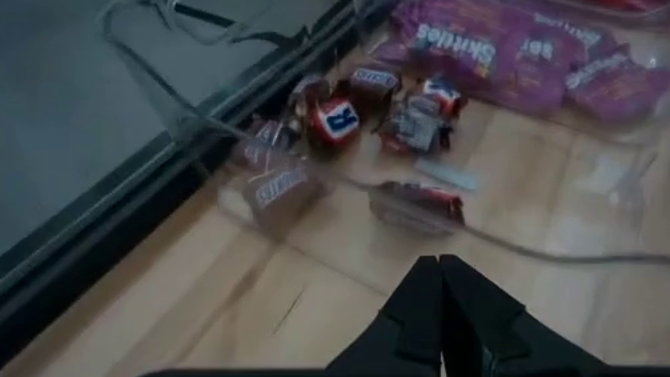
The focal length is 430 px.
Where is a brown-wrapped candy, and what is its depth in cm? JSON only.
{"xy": [440, 204], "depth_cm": 22.3}
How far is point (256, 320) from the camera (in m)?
0.199
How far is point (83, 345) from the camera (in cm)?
19.0
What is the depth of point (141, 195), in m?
0.224
